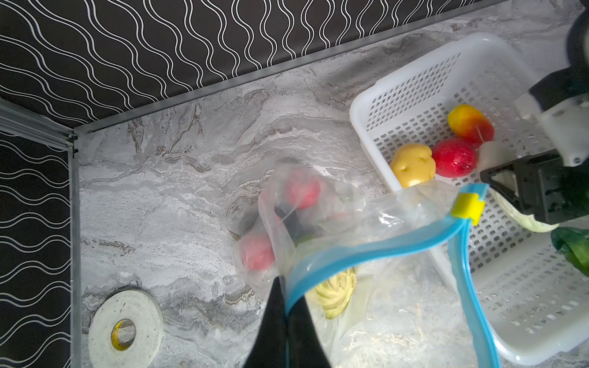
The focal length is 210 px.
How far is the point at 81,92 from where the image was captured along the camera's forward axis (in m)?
0.400

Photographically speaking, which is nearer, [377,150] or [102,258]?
[377,150]

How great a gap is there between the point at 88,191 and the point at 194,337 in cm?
33.0

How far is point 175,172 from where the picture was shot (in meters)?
0.403

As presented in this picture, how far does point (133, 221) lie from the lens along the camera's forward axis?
384 mm

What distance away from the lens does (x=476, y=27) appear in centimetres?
44.1

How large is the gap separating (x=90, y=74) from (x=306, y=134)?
40.9cm

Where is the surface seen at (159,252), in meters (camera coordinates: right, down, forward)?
(-0.233, 0.134, 0.368)

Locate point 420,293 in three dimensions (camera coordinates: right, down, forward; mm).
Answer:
(210, 182, 330)

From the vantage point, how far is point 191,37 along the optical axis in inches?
14.61

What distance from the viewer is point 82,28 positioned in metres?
0.311

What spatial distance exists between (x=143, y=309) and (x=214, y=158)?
10.39 inches

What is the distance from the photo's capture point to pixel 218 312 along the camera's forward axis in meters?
0.340

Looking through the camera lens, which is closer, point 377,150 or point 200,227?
point 377,150

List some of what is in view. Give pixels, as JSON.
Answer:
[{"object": "blue zipper", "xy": [367, 251]}]

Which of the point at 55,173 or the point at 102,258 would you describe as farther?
the point at 55,173

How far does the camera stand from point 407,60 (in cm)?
43.1

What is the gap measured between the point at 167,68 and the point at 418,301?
599 millimetres
